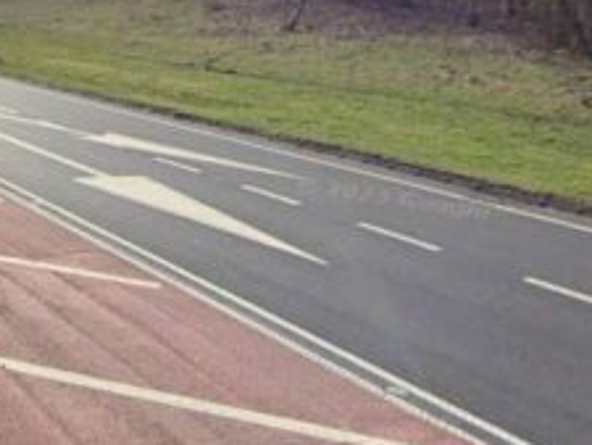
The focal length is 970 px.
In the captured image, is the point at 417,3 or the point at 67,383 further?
the point at 417,3

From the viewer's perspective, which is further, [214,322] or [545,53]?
[545,53]

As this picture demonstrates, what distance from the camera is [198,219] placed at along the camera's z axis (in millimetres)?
11069

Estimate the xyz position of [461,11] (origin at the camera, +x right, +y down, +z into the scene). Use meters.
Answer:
(7.54, -9.81, 46.49)

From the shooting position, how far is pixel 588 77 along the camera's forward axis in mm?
27177

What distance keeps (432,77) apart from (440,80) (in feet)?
1.92

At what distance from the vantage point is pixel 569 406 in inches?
254

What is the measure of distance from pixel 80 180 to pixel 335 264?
478 centimetres

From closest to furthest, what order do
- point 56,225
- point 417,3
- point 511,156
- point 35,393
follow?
point 35,393, point 56,225, point 511,156, point 417,3

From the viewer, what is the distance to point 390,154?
16402mm

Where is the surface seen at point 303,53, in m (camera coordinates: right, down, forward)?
(0.21, -5.97, 34.55)

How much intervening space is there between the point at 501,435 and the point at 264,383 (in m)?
1.46

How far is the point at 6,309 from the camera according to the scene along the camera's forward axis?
724 cm

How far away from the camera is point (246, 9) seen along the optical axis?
159ft

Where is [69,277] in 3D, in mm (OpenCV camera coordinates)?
(-1979, 486, 8282)

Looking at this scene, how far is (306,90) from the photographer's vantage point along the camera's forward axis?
2589cm

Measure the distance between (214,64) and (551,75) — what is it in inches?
419

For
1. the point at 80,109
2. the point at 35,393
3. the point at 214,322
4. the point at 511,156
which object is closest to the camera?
the point at 35,393

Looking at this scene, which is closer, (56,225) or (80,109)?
(56,225)

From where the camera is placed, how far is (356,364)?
22.5ft

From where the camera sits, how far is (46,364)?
6.21m

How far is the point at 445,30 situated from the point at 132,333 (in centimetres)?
3503

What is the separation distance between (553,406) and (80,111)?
15.8 meters
